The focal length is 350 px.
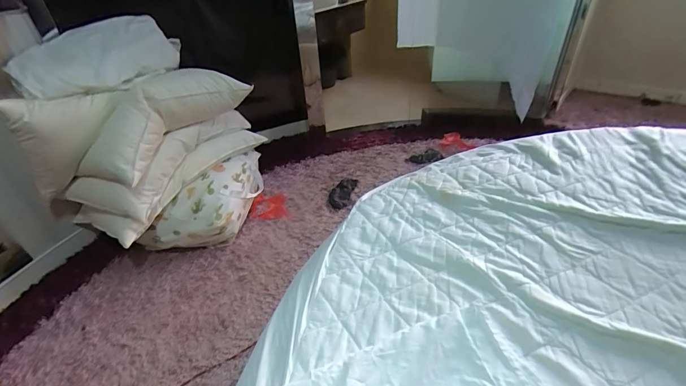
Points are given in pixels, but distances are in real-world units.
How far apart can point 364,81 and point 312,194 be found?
125.4cm

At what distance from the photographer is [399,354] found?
565 millimetres

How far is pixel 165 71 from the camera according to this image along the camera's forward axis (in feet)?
4.547

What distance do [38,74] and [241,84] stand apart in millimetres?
677

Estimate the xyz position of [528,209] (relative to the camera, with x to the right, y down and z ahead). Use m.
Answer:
(0.433, 0.039, 0.810)

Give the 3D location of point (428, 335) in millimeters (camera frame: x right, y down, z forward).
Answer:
(142, 236, 575)

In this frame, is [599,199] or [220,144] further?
[220,144]

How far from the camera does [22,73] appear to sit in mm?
1140

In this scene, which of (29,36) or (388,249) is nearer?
(388,249)

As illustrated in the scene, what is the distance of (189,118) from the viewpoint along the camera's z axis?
1422 millimetres

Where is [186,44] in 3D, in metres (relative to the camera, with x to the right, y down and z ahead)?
(-0.961, -0.909, 2.138)

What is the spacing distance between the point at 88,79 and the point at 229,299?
0.941 m

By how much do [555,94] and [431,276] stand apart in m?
1.764

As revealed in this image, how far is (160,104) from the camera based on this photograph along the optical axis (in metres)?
1.324

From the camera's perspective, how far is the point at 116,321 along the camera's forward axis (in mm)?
1276

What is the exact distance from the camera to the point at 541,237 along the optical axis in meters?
0.748

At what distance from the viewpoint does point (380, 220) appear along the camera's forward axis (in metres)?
0.855

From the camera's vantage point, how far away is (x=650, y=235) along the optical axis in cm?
71.0

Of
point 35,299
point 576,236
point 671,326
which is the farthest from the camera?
point 35,299

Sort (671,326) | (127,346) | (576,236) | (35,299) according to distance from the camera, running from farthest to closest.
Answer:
(35,299) > (127,346) > (576,236) > (671,326)

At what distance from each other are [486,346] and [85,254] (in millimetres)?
1687

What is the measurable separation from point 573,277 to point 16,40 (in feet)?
6.215

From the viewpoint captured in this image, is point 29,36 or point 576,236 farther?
point 29,36
